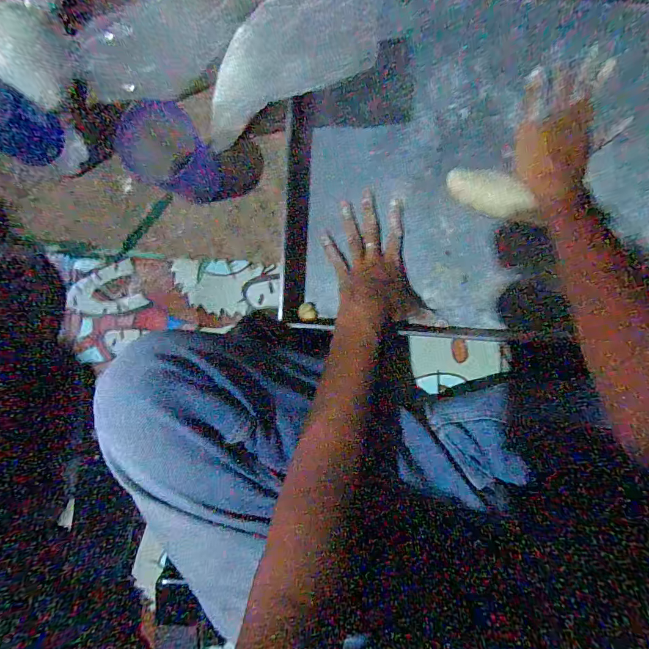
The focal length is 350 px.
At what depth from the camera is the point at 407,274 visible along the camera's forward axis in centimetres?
43.3

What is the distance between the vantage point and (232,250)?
0.438 m

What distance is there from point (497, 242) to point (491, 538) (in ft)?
1.024

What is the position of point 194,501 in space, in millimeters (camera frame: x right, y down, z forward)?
(-96, 130, 259)

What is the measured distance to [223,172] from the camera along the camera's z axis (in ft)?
1.419

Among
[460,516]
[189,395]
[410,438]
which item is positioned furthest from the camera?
[410,438]

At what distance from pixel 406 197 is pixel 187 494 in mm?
384

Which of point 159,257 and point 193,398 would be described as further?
point 159,257

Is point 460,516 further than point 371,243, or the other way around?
point 371,243

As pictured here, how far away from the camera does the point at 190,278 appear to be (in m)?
0.436

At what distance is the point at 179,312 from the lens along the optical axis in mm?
432

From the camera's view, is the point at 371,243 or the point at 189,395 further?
the point at 371,243

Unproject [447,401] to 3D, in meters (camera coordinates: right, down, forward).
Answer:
(0.133, 0.083, 0.380)

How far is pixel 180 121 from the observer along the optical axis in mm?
422

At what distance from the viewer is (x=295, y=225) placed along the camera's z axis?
433mm

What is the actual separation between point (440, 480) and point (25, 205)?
1.796ft

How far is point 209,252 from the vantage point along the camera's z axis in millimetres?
438

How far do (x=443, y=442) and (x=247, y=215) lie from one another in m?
0.342

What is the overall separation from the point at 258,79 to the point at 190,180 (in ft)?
0.462

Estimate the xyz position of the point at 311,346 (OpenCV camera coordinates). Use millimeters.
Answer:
(-14, 24, 378)

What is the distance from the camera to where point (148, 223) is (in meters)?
0.442

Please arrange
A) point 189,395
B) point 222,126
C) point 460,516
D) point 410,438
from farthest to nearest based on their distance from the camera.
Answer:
point 222,126
point 410,438
point 460,516
point 189,395

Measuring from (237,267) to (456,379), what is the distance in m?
0.305
